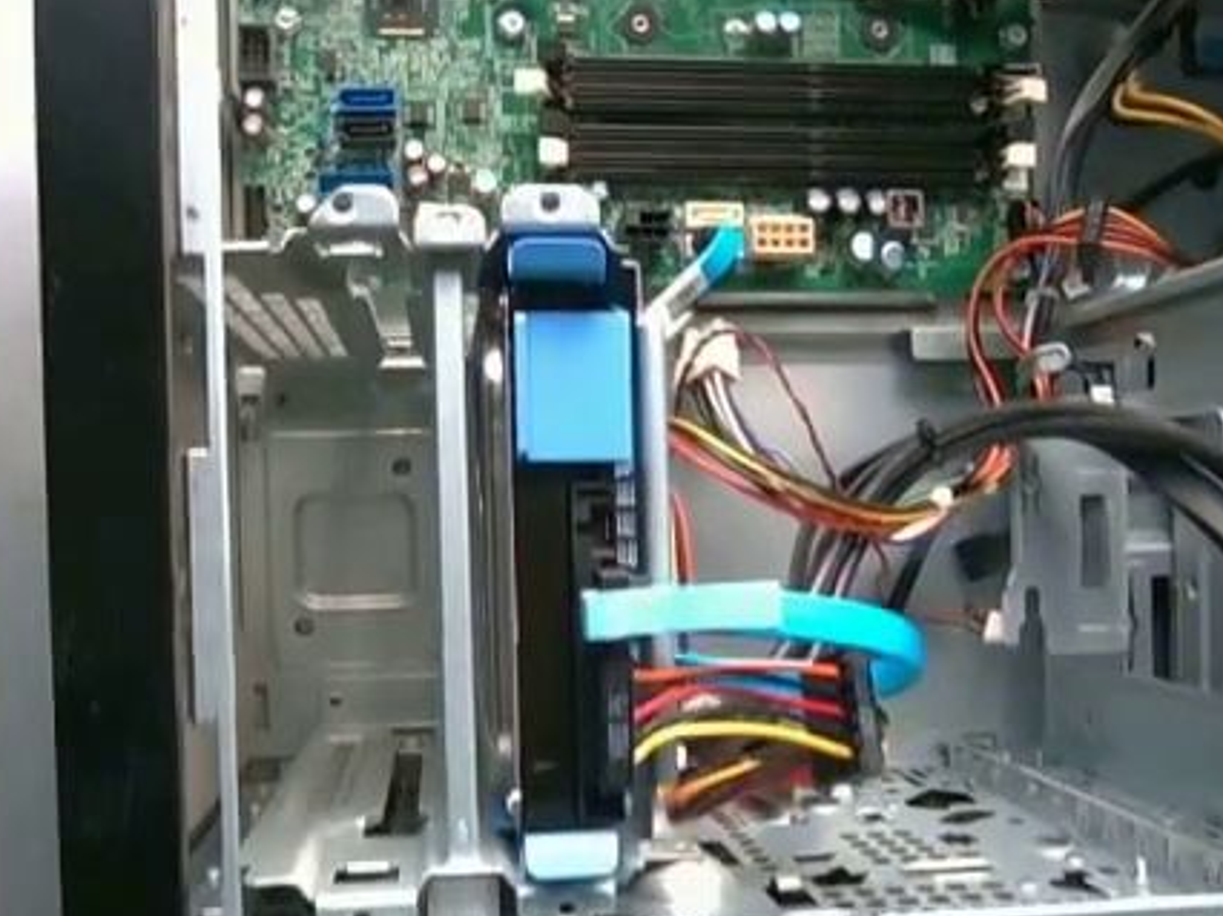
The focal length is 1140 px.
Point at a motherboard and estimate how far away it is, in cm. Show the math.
Position in the image: (621, 12)
Endpoints: (233, 60), (1026, 60)
Apparent span = 1026 - 233 = 793 px
Physical span ≈ 24.9 cm
Depth = focal length · physical span / apparent span = 1140 · 24.9 / 793 = 35.8 cm
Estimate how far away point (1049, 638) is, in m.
0.32
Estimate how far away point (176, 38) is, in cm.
18.8
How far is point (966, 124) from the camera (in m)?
0.36
